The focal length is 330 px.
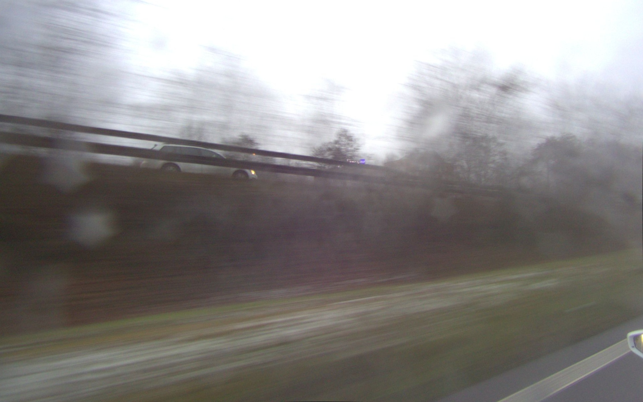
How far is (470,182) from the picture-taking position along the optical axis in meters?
13.1

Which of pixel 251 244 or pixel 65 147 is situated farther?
pixel 251 244

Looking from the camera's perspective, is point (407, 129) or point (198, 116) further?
point (407, 129)

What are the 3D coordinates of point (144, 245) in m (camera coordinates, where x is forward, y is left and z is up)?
(7.34, 3.99, -0.90)

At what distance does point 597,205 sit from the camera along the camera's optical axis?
1807 centimetres

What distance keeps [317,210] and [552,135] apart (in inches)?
463

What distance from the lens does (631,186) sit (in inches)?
689

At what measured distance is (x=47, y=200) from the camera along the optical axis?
6.20 metres

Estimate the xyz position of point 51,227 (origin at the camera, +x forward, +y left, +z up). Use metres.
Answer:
(6.94, 5.74, -0.48)

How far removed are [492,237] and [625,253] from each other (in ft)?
13.0

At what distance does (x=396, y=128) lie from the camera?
11506mm

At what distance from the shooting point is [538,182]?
14.9 meters

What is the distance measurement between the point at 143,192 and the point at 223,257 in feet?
7.39

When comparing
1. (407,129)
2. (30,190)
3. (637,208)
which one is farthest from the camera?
(637,208)

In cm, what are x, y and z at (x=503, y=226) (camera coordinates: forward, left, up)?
(1292, -705, -86)

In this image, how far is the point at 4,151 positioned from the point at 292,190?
605 centimetres

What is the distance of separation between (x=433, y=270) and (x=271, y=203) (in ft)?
15.6

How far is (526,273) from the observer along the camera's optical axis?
749 cm

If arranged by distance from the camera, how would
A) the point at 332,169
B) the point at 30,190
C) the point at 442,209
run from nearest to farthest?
the point at 30,190 → the point at 332,169 → the point at 442,209

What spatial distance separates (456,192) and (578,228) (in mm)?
7749

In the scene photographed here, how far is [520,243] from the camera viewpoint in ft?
43.2

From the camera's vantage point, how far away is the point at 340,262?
29.4 ft
